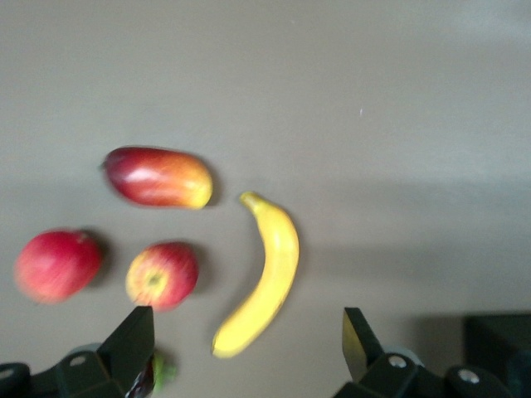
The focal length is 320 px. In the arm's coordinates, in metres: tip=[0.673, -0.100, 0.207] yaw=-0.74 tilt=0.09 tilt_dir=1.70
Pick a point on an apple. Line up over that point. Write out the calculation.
Apple: pixel (162, 274)
Where the gripper would land: (271, 254)
Gap right in the picture ≈ -0.110 m
Gap up in the picture ≈ -0.015 m
Picture right, in the arm's axes = (cos(yaw), sin(yaw)) = (cos(-0.74), sin(-0.74)) = (0.738, -0.674)
Picture up, in the arm's axes = (-sin(yaw), cos(yaw)) = (0.674, 0.738)
Move = gap right × picture right + gap up × picture up = -0.110 × (0.738, -0.674) + (-0.015) × (0.674, 0.738) = (-0.091, 0.063) m
Goal = tip + move = (0.673, -0.100) + (-0.091, 0.063) = (0.582, -0.037) m
Length of the move = √((-0.091)² + 0.063²) = 0.111 m
Lined up before moving (within 0.02 m)? 0.111 ≥ 0.02, so no
